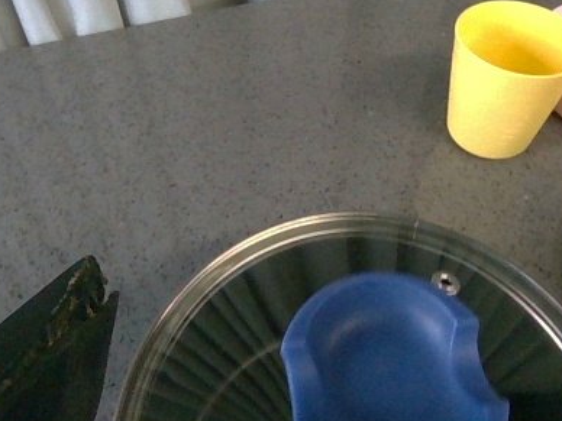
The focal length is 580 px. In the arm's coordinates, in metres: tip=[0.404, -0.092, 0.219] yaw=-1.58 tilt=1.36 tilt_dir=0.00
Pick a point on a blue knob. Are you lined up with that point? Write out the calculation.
Blue knob: at (393, 381)
Where the gripper would land, going straight down: (316, 415)
Error right in the image ≈ 0.022 m
Error up in the image ≈ 0.011 m
Image right, in the arm's axes = (cos(yaw), sin(yaw)) = (cos(-1.58), sin(-1.58)) = (-0.009, -1.000)
Image up, in the arm's axes = (-sin(yaw), cos(yaw)) = (1.000, -0.009)
Move = error right · image right + error up · image up = 0.022 · (-0.009, -1.000) + 0.011 · (1.000, -0.009) = (0.011, -0.022) m
Target = tip + move = (0.404, -0.092) + (0.011, -0.022) = (0.415, -0.114) m
Distance to move = √(0.011² + (-0.022)²) = 0.025 m
Lined up (within 0.02 m)? 0.025 ≥ 0.02, so no
